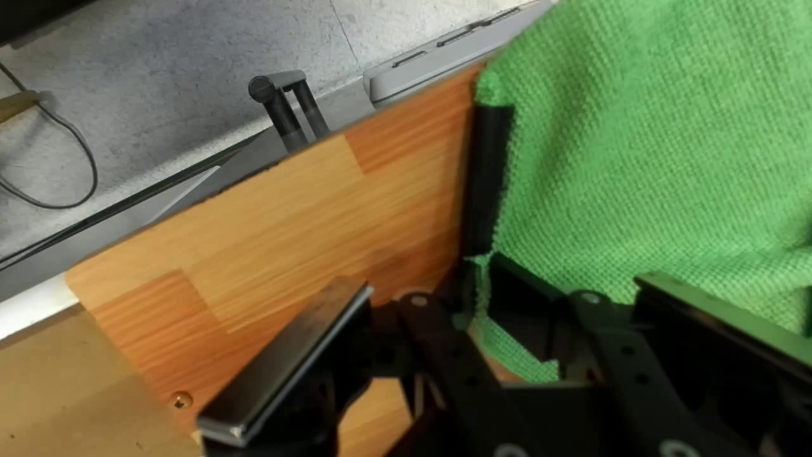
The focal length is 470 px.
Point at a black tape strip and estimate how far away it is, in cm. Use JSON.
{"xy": [488, 178], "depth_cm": 15.5}
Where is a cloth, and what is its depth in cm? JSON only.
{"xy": [665, 158], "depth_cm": 15.5}
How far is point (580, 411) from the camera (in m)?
0.09
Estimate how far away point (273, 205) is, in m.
0.17
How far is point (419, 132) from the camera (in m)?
0.16
